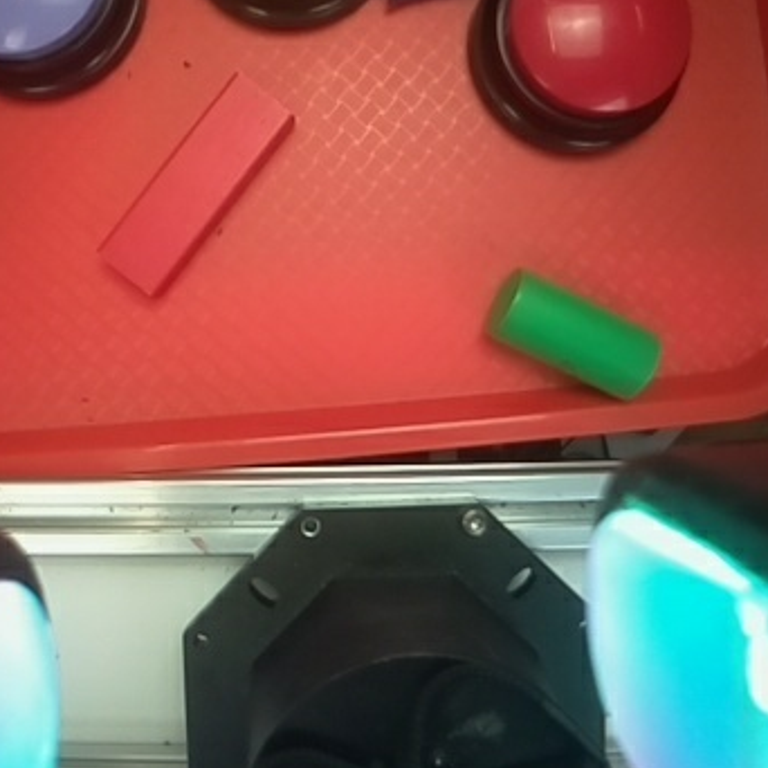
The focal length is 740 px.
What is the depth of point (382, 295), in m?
0.298
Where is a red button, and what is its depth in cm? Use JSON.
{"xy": [591, 25], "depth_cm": 26.3}
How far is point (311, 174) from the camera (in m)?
0.299
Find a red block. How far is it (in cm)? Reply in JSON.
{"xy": [198, 183], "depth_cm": 28.6}
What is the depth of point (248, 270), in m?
0.298
